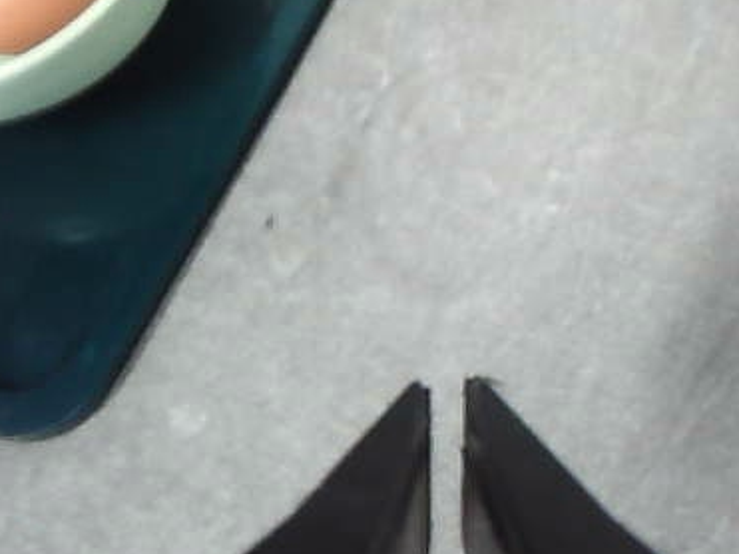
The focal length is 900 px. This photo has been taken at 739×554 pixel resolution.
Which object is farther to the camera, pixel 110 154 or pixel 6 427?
pixel 110 154

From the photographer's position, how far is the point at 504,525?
0.287 ft

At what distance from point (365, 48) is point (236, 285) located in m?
0.08

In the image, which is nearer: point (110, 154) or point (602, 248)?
point (602, 248)

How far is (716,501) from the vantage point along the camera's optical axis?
0.24 meters

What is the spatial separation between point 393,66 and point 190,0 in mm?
69

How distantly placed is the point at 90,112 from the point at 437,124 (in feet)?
0.35

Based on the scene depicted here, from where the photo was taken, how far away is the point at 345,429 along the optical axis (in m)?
0.26

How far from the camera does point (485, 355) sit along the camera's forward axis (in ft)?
0.83

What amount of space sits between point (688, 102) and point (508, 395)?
0.10m

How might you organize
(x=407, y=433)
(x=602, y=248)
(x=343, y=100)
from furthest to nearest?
(x=343, y=100) → (x=602, y=248) → (x=407, y=433)

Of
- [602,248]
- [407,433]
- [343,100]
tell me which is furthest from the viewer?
[343,100]

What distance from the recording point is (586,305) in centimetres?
25.4

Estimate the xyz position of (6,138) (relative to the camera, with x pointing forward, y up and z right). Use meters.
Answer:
(0.284, 0.043, -0.110)

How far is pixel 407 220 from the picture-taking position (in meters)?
0.27

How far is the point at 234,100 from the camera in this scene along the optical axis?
0.27m

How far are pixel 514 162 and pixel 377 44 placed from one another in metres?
0.06

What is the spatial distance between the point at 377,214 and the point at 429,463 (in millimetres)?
167

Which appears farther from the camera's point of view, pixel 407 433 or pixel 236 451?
pixel 236 451

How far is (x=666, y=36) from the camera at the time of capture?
0.27 metres

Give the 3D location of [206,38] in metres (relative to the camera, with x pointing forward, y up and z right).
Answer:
(0.284, 0.075, -0.051)

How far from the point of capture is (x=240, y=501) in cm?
25.4

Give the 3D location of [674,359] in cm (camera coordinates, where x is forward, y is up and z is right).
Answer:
(24.7, -2.3, 8.5)
